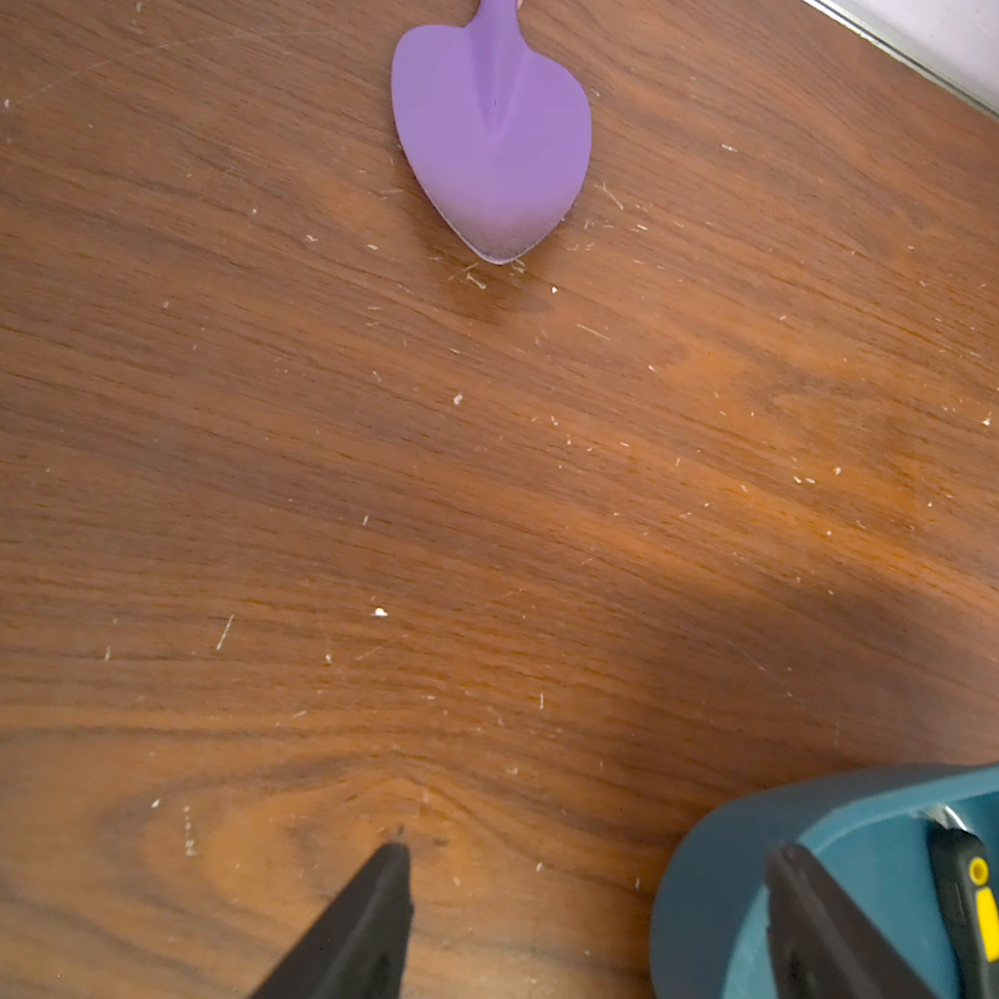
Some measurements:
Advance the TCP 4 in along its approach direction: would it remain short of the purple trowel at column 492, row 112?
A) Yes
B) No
A) Yes
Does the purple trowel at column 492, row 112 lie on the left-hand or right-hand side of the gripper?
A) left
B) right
A) left
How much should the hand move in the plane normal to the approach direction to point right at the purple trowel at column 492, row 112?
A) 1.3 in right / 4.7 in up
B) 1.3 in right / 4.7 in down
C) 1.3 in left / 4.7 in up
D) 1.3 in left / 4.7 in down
C) 1.3 in left / 4.7 in up
